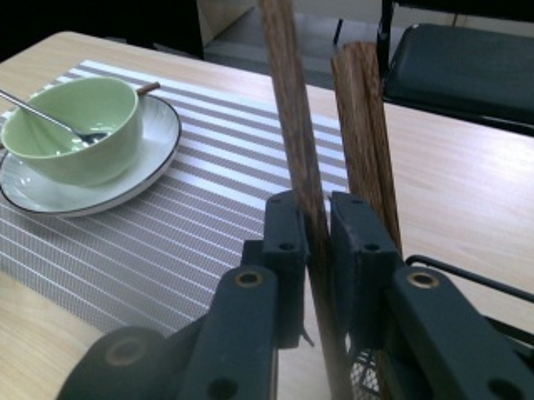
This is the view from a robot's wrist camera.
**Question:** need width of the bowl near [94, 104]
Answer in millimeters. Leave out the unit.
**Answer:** 117

